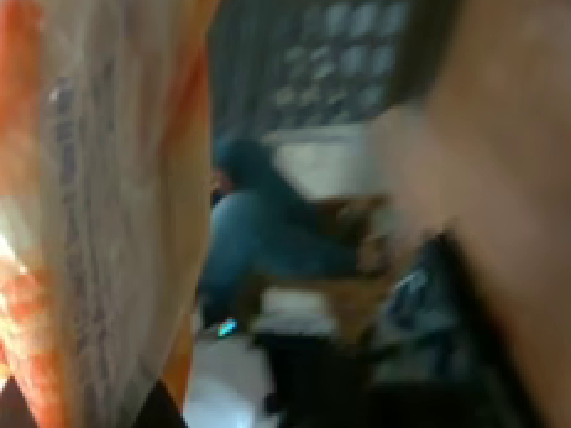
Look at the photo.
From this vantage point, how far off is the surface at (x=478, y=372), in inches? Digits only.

21

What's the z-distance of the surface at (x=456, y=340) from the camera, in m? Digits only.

0.56

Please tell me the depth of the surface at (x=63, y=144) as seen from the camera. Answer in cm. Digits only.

6

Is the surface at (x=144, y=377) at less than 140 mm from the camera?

yes

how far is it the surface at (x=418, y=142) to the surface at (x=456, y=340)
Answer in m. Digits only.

0.17

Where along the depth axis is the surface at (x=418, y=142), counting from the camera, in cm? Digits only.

66

